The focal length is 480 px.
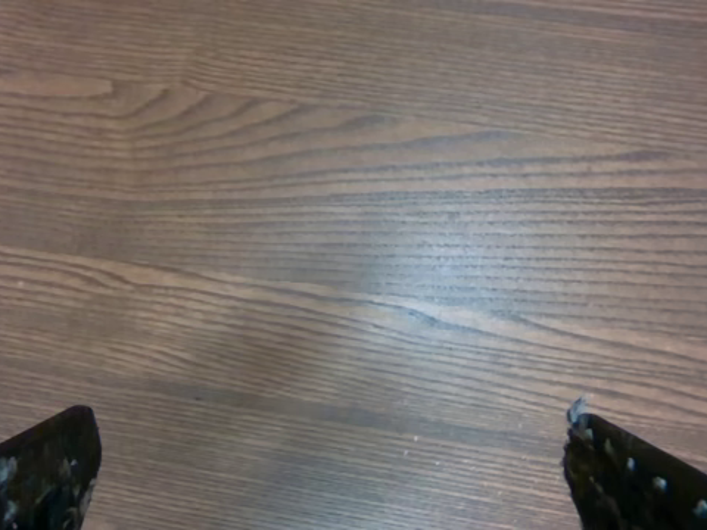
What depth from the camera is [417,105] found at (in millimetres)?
323

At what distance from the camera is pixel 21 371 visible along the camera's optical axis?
0.30m

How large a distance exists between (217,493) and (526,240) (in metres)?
0.25

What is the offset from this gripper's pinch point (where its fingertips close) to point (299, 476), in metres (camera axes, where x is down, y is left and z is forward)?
(0.096, 0.029, 0.198)

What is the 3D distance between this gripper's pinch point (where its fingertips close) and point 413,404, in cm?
21.4

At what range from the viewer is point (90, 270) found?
308 mm

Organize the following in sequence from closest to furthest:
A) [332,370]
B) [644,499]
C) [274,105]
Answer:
1. [644,499]
2. [332,370]
3. [274,105]

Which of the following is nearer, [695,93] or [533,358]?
[533,358]

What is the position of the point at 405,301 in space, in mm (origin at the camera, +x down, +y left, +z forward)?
(23, -33, 306)

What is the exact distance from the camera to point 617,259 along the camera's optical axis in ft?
1.02

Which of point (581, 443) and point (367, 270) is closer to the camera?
point (581, 443)

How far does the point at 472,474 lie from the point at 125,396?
0.22 metres

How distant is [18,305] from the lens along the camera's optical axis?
0.30m

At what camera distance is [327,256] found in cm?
31.0

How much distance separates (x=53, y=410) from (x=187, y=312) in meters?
0.10

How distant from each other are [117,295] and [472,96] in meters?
0.27

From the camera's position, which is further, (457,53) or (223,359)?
(457,53)

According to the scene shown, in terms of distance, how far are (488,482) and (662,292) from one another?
0.534 ft

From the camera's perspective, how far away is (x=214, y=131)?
32.0cm

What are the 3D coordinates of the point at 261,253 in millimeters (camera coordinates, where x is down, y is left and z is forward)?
(-7, 60, 310)

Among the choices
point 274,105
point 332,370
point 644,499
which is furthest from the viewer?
point 274,105

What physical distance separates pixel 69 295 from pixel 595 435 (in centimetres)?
31.7

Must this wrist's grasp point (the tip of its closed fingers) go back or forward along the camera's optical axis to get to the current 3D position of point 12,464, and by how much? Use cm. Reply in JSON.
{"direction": "back", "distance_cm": 2.5}

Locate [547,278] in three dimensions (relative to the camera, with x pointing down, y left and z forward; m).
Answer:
(0.009, -0.123, 0.309)

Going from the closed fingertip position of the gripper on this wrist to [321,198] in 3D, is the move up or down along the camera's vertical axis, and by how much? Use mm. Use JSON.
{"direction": "up", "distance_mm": 78}

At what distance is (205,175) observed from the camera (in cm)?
31.6

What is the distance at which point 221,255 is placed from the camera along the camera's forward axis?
0.31m
